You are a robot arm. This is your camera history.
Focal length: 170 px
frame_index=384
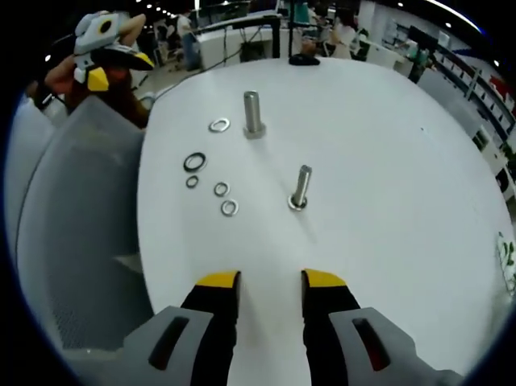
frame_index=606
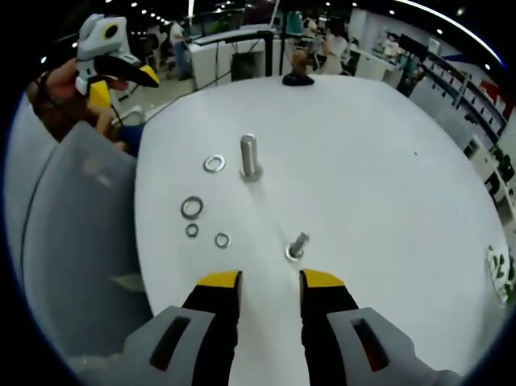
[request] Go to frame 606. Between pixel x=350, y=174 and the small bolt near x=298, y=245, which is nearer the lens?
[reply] the small bolt near x=298, y=245
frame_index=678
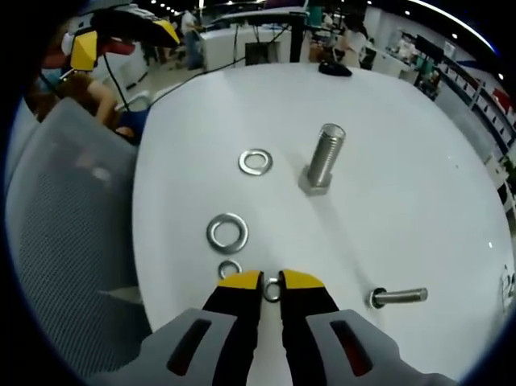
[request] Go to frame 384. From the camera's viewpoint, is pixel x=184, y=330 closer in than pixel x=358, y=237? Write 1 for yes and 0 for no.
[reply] 1
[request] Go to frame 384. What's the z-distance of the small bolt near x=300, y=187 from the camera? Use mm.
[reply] 147 mm
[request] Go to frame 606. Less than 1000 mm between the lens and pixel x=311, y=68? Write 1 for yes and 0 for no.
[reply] 0
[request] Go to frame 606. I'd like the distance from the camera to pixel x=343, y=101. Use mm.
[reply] 402 mm
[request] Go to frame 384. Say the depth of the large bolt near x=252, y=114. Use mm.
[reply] 203 mm
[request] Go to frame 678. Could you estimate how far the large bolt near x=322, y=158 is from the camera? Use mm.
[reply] 124 mm
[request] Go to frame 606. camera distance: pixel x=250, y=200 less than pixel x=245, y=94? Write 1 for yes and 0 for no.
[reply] 1
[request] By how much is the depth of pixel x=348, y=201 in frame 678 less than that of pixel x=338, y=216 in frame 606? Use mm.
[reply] 56 mm
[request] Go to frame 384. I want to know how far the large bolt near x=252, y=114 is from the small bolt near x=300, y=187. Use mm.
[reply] 123 mm
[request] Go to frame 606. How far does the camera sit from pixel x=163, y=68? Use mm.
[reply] 2843 mm
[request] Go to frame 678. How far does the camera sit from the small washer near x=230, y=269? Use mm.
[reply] 125 mm
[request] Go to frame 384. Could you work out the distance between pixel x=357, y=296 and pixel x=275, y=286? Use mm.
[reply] 82 mm
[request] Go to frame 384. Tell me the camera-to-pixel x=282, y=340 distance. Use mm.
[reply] 112 mm
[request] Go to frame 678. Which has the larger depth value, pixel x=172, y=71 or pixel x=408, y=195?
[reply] pixel x=172, y=71
